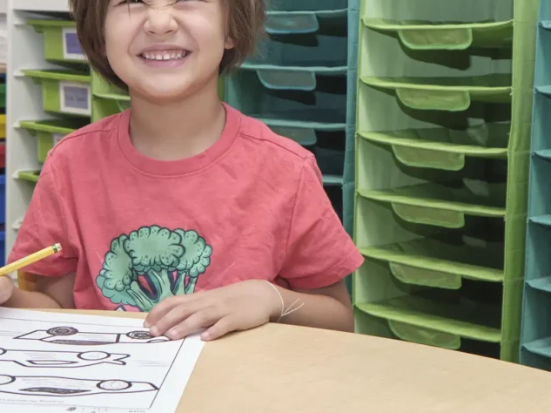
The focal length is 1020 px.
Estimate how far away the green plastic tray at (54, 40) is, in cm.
255.7
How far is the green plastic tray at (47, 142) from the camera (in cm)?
261.3
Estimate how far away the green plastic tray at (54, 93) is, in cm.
252.1
